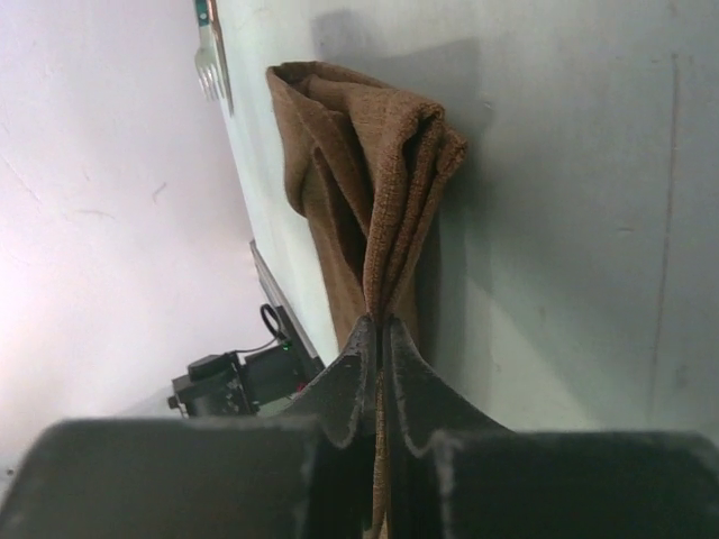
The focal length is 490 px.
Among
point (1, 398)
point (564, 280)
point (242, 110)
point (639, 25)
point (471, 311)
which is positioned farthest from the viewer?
point (1, 398)

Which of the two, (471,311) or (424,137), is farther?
(471,311)

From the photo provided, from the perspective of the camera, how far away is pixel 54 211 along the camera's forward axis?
0.714m

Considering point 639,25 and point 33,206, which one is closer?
point 639,25

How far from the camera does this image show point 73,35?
640 mm

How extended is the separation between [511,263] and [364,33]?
104 mm

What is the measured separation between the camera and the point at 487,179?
0.130 metres

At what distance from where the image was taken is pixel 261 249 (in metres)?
0.724

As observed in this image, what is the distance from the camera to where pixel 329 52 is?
214mm

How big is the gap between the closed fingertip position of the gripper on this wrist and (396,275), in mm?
18

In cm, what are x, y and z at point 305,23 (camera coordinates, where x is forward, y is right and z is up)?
(23.6, -2.6, 12.0)

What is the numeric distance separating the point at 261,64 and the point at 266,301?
1.890 feet

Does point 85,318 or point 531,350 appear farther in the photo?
point 85,318

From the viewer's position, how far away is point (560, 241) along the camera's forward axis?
0.109 meters

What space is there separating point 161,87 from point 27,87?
160 mm

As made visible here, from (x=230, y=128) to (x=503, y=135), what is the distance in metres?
0.567

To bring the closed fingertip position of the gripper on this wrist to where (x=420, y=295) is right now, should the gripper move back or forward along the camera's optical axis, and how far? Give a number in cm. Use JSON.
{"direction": "forward", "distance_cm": 4.7}

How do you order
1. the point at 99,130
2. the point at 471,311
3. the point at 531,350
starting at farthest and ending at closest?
the point at 99,130, the point at 471,311, the point at 531,350

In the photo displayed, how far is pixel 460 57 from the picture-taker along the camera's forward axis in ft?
0.413

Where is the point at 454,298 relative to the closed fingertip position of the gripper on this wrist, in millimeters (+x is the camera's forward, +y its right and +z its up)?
(20, 27, 7)

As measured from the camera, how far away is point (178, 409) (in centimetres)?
55.7

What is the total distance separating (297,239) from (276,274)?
20.5 centimetres

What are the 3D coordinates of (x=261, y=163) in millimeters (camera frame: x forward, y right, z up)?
(486, -97, 105)

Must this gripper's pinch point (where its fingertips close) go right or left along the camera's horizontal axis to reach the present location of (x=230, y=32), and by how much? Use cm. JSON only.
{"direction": "left", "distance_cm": 12.0}

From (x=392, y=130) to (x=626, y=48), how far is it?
63 millimetres

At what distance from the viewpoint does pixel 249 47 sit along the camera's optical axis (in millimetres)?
376

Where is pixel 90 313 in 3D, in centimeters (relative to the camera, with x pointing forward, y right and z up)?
(79.0, -42.7, -7.1)
